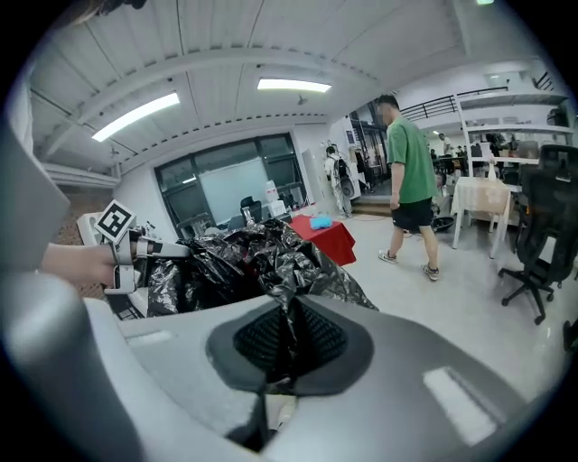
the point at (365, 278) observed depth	130.4 cm
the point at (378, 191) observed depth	372.2 cm
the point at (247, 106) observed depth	210.0 cm
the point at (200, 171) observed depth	279.5 cm
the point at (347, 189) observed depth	282.7 cm
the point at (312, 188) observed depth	360.0 cm
